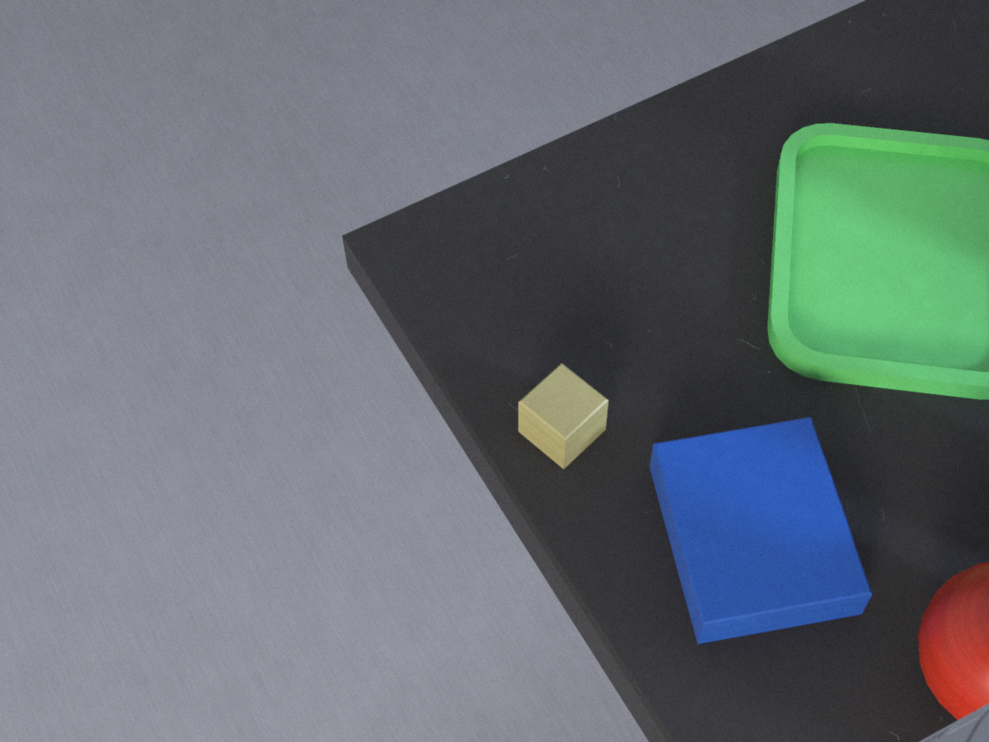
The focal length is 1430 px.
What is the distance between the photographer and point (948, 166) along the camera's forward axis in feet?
2.244

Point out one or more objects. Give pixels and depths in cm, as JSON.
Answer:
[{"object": "box", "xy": [757, 530], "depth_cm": 56.4}]

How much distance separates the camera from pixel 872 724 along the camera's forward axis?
1.786 ft

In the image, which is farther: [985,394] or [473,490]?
[473,490]

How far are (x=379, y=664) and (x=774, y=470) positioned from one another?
975 millimetres

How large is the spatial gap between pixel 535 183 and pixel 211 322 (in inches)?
42.99

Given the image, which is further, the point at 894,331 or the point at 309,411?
the point at 309,411

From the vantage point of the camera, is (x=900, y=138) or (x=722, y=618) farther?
(x=900, y=138)

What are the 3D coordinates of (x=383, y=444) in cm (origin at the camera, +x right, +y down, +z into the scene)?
(-12.6, 8.4, 162.5)

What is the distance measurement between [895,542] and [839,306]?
0.115 metres

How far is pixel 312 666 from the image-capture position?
1487mm

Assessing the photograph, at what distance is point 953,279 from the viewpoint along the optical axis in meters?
0.649

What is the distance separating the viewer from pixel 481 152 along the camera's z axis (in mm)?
1850

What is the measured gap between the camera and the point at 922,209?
2.200 feet

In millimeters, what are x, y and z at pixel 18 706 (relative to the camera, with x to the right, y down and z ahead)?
(-490, 345, 1469)

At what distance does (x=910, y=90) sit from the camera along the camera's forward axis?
0.714 m

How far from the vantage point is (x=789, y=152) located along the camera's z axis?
2.232ft

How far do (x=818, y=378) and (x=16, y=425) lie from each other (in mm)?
1236
